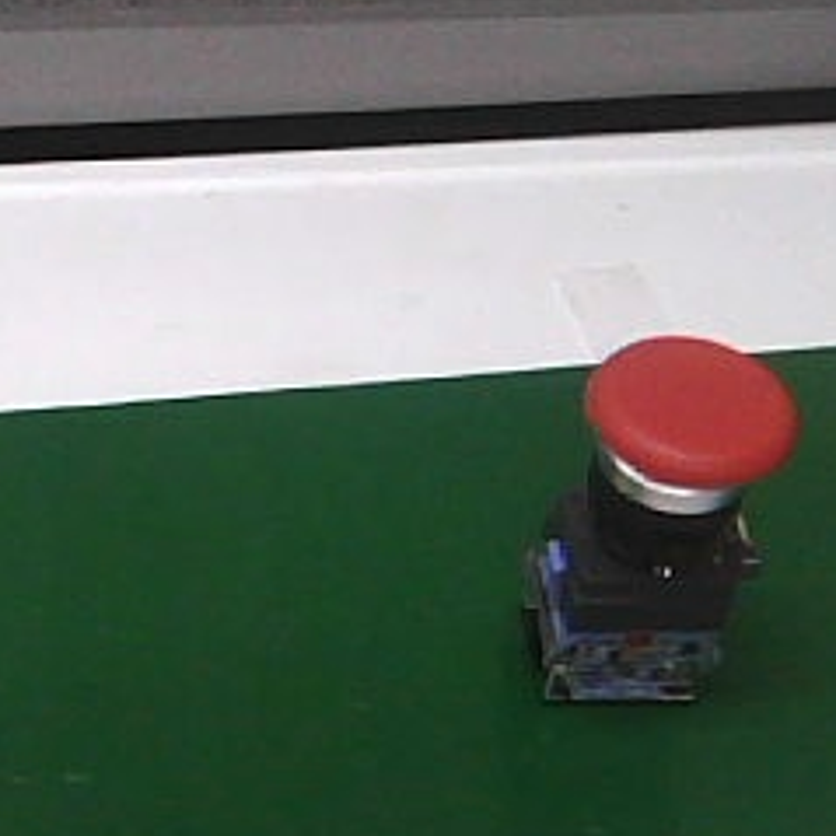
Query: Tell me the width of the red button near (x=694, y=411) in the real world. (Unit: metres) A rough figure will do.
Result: 0.04 metres
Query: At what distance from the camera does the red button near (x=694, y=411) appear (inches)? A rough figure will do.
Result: 13 inches
